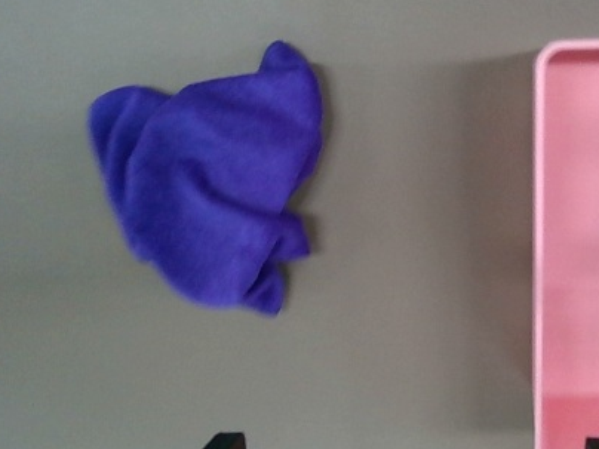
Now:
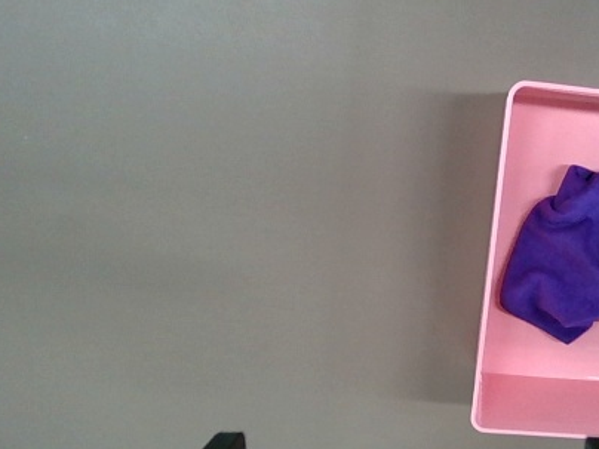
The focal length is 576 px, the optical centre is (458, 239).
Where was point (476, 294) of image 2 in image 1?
[524, 306]
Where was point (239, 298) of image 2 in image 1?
[243, 343]
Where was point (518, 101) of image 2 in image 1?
[551, 64]
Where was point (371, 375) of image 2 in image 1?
[411, 410]
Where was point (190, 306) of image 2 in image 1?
[189, 358]
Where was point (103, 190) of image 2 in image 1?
[59, 241]
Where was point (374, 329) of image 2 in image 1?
[406, 360]
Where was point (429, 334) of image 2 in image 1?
[472, 357]
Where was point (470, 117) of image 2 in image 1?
[490, 90]
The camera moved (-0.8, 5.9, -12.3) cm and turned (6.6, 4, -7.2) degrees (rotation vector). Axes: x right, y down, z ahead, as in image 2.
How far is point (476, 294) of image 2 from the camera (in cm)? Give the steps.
Same point in image 1: (524, 306)
Lens distortion: small
Without the rotation = (524, 306) rotated by (-6.6, -4, 7.2) degrees = (471, 379)
Parallax in y = 379 - 294 = 85 px
Pixels from centre = 379 - 239 = 140 px
Depth = (focal length * move down - pixels from centre * move ahead) / parallax = (576 * 5.9 - 140 * (-12.3)) / 85 = (3398.4 - (-1722)) / 85 = 5120.4 / 85 = 60.2 cm
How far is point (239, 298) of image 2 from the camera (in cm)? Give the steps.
Same point in image 1: (243, 343)
Lens distortion: small
Without the rotation = (243, 343) rotated by (-6.6, -4, 7.2) degrees = (173, 385)
Parallax in y = 385 - 298 = 87 px
Pixels from centre = 385 - 239 = 146 px
Depth = (focal length * move down - pixels from centre * move ahead) / parallax = (576 * 5.9 - 146 * (-12.3)) / 87 = (3398.4 - (-1795.8)) / 87 = 5194.2 / 87 = 59.7 cm
